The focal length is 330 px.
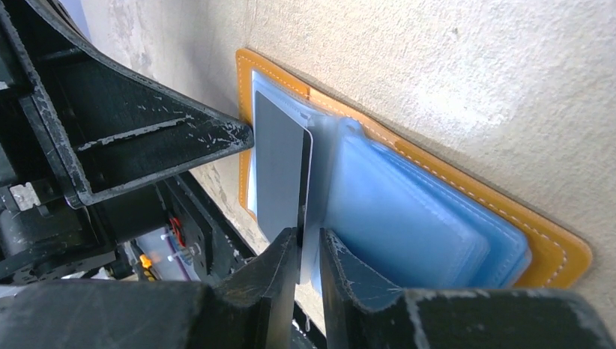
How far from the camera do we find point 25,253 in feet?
0.832

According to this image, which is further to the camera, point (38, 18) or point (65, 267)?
point (65, 267)

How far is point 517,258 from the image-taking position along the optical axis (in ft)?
0.271

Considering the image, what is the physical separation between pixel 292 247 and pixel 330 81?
0.065 metres

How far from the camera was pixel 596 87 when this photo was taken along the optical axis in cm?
6.7

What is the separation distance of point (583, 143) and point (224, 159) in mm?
200

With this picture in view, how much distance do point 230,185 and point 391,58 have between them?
0.165m

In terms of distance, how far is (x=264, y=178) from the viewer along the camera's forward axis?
17.2 centimetres

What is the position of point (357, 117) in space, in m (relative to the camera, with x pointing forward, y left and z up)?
(0.120, -0.018, 0.021)

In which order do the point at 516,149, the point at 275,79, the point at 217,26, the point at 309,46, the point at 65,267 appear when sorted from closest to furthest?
1. the point at 516,149
2. the point at 309,46
3. the point at 275,79
4. the point at 217,26
5. the point at 65,267

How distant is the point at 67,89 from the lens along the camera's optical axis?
5.60 inches

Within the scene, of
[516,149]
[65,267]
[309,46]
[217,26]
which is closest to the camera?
[516,149]

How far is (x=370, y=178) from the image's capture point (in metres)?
0.113

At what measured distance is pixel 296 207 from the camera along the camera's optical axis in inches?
5.75

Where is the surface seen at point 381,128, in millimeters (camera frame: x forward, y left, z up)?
(113, -25, 16)

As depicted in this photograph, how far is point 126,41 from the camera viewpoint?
31.9 centimetres

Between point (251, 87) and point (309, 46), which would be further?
point (251, 87)

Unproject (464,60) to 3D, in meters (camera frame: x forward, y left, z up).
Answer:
(0.085, -0.041, 0.030)

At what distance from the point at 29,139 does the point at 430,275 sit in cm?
16.6

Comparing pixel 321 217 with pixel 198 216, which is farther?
pixel 198 216

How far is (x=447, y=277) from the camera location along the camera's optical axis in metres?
0.096

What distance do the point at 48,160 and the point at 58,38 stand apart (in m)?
0.051
